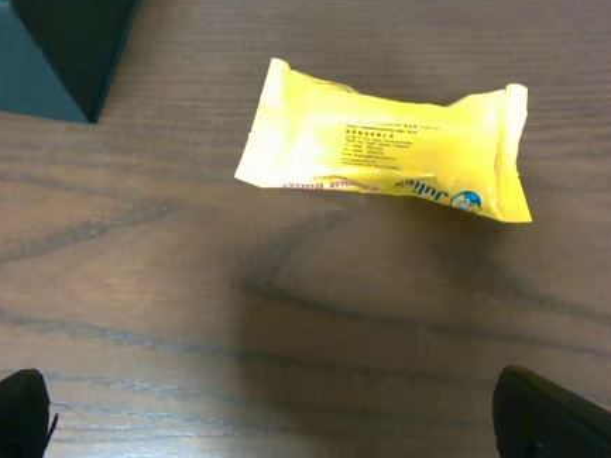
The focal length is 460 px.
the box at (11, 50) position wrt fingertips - left by 11 cm, up by 6 cm and forward by 13 cm
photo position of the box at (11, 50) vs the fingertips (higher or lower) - higher
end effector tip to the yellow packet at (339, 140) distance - 14 cm
